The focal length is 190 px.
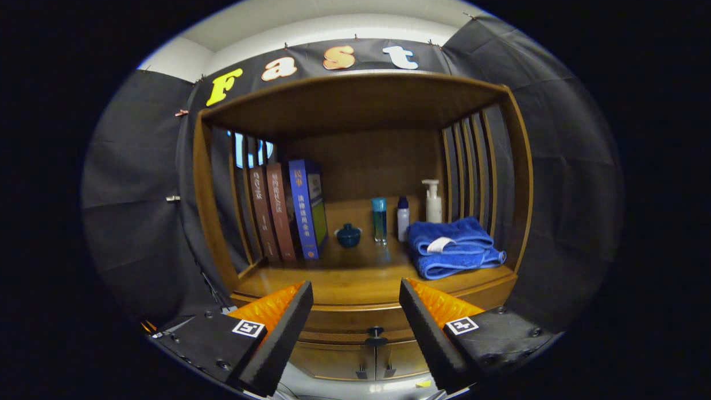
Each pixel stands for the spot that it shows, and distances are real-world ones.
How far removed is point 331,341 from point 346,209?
438 mm

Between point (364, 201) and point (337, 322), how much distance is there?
41.6cm

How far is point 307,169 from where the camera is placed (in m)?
0.429

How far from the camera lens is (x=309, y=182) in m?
0.435

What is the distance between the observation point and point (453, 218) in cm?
52.2

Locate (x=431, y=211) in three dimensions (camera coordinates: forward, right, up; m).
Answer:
(0.483, 0.208, -0.035)

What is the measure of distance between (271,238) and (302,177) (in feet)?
0.607

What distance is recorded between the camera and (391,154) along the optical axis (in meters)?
0.557

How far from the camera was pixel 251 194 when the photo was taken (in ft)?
1.329

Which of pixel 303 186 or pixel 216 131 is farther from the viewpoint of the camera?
pixel 216 131

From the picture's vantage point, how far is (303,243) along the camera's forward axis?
436 millimetres

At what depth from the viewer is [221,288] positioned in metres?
1.005

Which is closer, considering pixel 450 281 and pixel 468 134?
pixel 450 281

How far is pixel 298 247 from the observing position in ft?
1.449

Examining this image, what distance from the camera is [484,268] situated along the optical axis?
0.267 meters

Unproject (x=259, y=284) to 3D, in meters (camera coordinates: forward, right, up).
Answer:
(0.296, -0.189, -0.188)

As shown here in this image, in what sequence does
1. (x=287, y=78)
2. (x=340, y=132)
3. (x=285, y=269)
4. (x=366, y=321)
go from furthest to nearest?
(x=287, y=78), (x=340, y=132), (x=285, y=269), (x=366, y=321)

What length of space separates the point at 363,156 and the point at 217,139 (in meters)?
0.939

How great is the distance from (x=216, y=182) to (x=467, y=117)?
1225 mm

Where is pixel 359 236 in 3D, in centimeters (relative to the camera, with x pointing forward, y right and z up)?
(48.4, 1.1, -10.9)

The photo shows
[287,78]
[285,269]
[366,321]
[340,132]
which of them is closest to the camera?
[366,321]

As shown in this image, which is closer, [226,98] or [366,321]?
[366,321]

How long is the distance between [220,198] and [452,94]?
1185 mm
